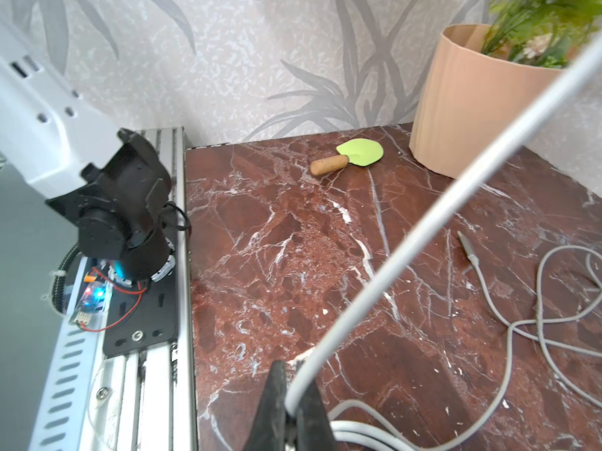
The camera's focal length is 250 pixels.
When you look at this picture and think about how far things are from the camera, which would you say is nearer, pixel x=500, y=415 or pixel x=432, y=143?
pixel x=500, y=415

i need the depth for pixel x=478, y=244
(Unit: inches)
~15.4 in

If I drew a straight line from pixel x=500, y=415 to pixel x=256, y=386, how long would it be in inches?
~9.3 in

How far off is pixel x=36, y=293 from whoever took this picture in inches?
~11.0 in

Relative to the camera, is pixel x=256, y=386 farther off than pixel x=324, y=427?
yes

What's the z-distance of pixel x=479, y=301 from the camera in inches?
~13.0 in

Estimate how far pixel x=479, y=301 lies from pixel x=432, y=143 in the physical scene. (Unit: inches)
~10.1 in

